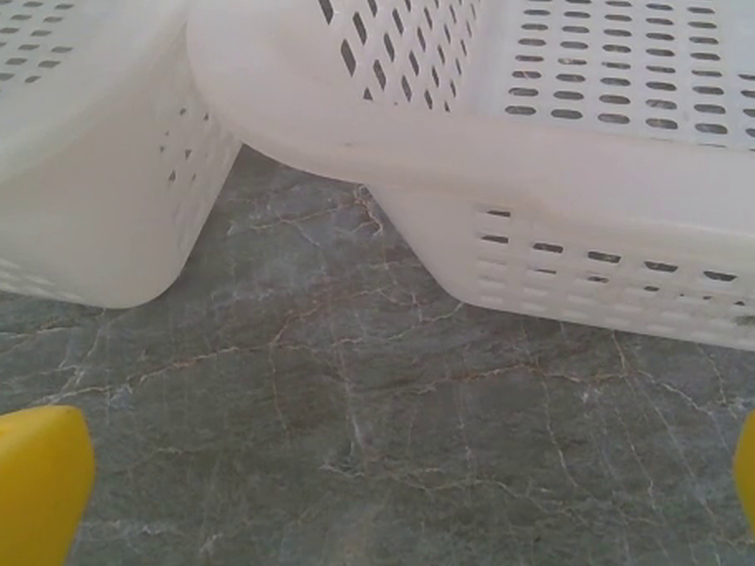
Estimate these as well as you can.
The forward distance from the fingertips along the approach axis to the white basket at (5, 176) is 1.4 cm.
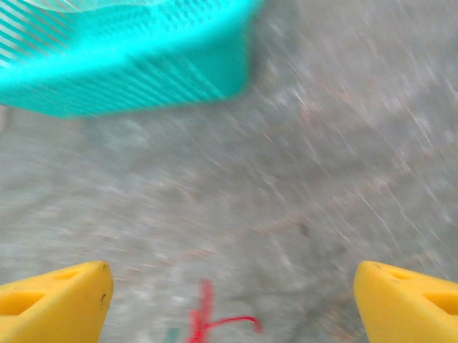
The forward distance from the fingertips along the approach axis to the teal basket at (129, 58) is 6.9 cm.
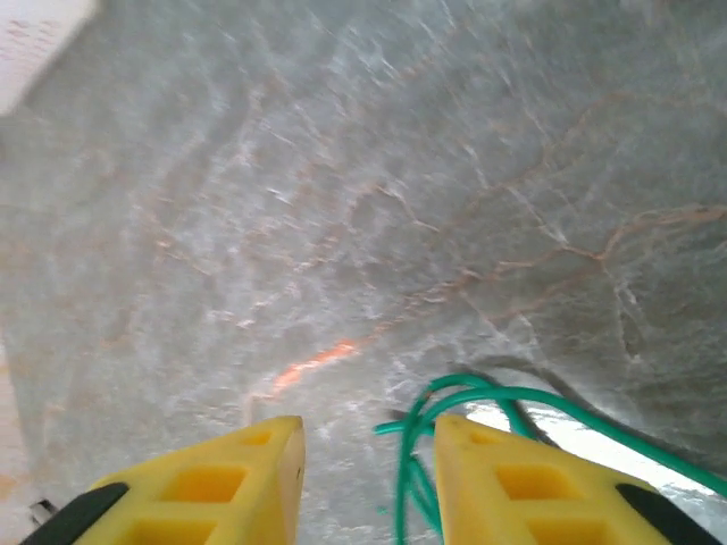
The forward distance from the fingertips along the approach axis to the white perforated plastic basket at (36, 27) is 18.0 cm.
